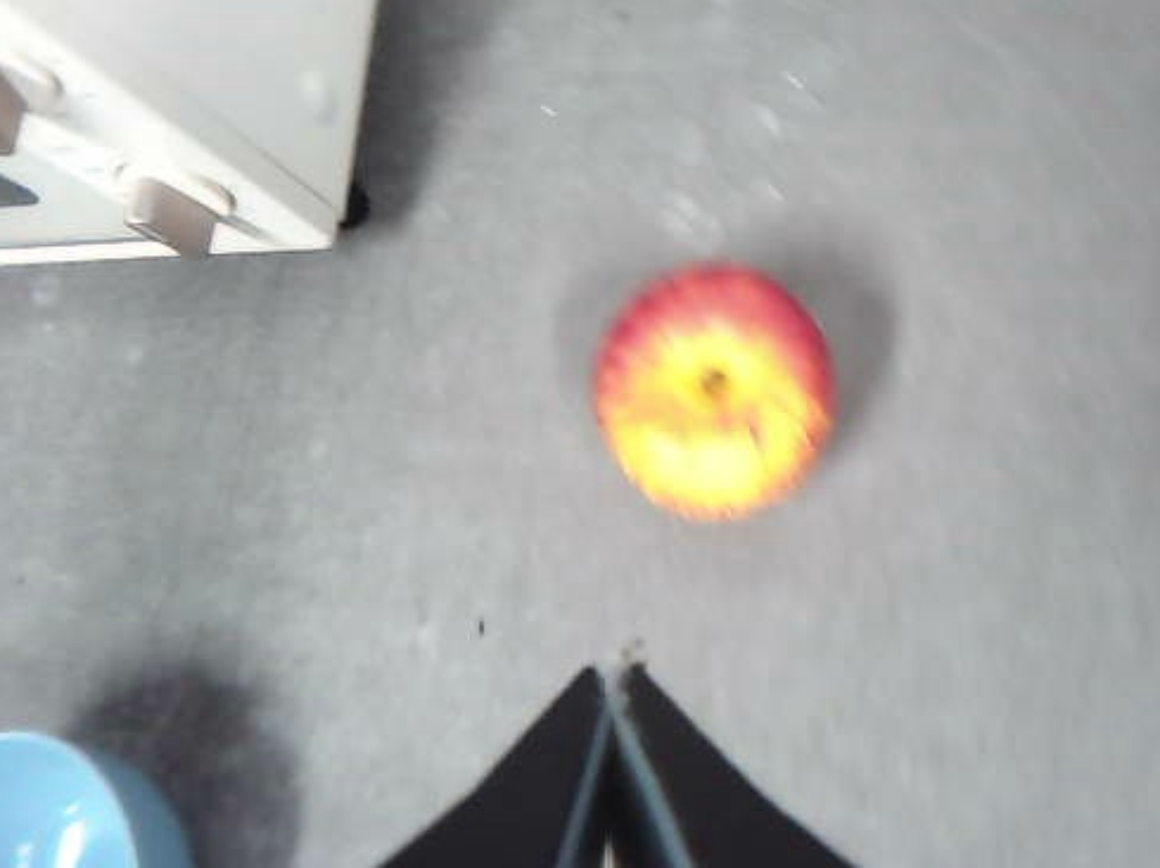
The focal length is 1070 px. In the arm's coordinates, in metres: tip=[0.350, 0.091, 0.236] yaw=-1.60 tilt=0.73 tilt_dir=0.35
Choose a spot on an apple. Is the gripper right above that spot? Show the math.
Apple: pixel (717, 371)
Spot straight below the gripper: (827, 769)
Gap right in the picture ≈ -0.019 m
Gap up in the picture ≈ 0.109 m
Picture right, in the arm's axes = (cos(yaw), sin(yaw)) = (cos(-1.60), sin(-1.60)) = (-0.029, -1.000)
Picture up, in the arm's axes = (-sin(yaw), cos(yaw)) = (1.000, -0.029)
Move = gap right × picture right + gap up × picture up = -0.019 × (-0.029, -1.000) + 0.109 × (1.000, -0.029) = (0.110, 0.016) m
Target = tip + move = (0.350, 0.091) + (0.110, 0.016) = (0.460, 0.107) m
Distance to move = √(0.110² + 0.016²) = 0.111 m
Lined up (within 0.02 m)? 0.111 ≥ 0.02, so no
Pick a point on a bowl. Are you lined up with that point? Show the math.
Bowl: pixel (24, 826)
Spot straight below the gripper: (827, 769)
Gap right in the picture ≈ -0.299 m
Gap up in the picture ≈ -0.021 m
Picture right, in the arm's axes = (cos(yaw), sin(yaw)) = (cos(-1.60), sin(-1.60)) = (-0.029, -1.000)
Picture up, in the arm's axes = (-sin(yaw), cos(yaw)) = (1.000, -0.029)
Move = gap right × picture right + gap up × picture up = -0.299 × (-0.029, -1.000) + (-0.021) × (1.000, -0.029) = (-0.012, 0.300) m
Target = tip + move = (0.350, 0.091) + (-0.012, 0.300) = (0.338, 0.391) m
Distance to move = √((-0.012)² + 0.300²) = 0.300 m
Lined up (within 0.02 m)? 0.300 ≥ 0.02, so no
